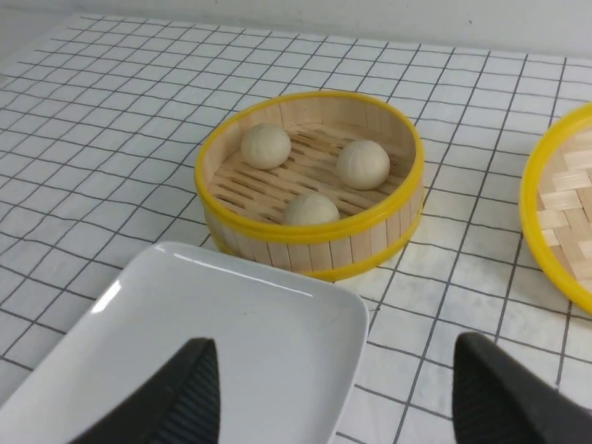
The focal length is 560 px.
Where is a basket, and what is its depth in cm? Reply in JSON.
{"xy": [333, 250], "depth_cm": 47.6}
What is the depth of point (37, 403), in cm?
44.2
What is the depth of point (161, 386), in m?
0.093
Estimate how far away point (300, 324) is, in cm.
46.5
